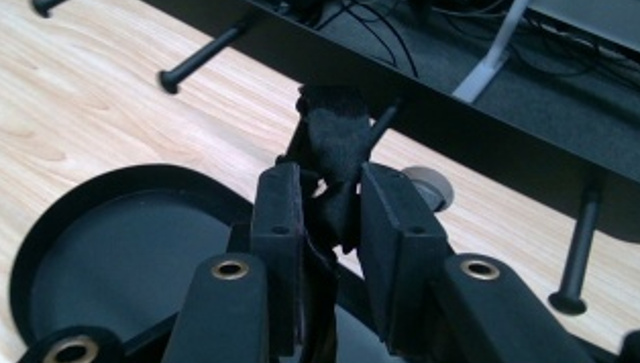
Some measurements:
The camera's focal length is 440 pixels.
[request] How much more depth does the surface at (616, 162) have than the surface at (98, 47)?
a: 220.8 centimeters
b: 95.4 centimeters
c: 62.7 centimeters
d: 145.1 centimeters
[reply] b: 95.4 centimeters
[request] please estimate depth for the peg at (202, 56)
a: 15.2 centimeters
b: 21.7 centimeters
[reply] a: 15.2 centimeters
[request] How far apart, point to point, are the peg at (202, 56) and the strap at (331, 160)?
a: 14.0 centimeters
b: 7.2 centimeters
[reply] b: 7.2 centimeters
[request] Which of the surface at (618, 86) and the strap at (331, 160) is at the front, depth-wise?
a: the strap at (331, 160)
b: the surface at (618, 86)
[reply] a: the strap at (331, 160)
[request] How far away from the viewer does the surface at (579, 257) sit?
a: 12.3 centimeters
b: 59.6 centimeters
c: 27.1 centimeters
[reply] a: 12.3 centimeters
[request] camera to the surface at (45, 70) distance pls
a: 41.6 centimeters
b: 58.8 centimeters
c: 83.0 centimeters
[reply] a: 41.6 centimeters
[request] which is nearer, the surface at (280, 127) or the surface at (58, 247)
a: the surface at (58, 247)
b: the surface at (280, 127)
[reply] a: the surface at (58, 247)
